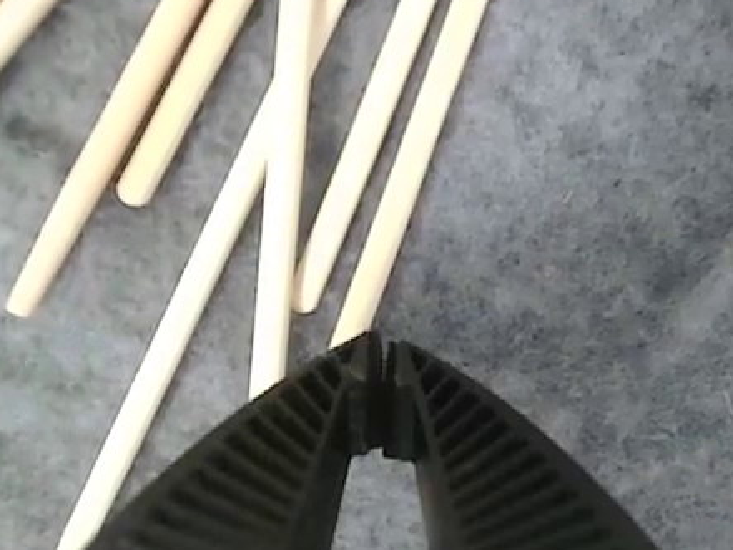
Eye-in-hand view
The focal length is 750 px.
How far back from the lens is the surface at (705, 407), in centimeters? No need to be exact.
about 14 centimeters
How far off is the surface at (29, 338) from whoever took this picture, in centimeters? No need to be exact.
about 14 centimeters
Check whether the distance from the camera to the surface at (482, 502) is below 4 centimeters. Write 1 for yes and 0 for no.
0
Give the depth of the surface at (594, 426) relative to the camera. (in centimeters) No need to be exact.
about 14 centimeters
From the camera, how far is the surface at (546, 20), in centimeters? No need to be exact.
about 13 centimeters
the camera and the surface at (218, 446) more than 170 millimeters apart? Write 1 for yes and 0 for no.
0
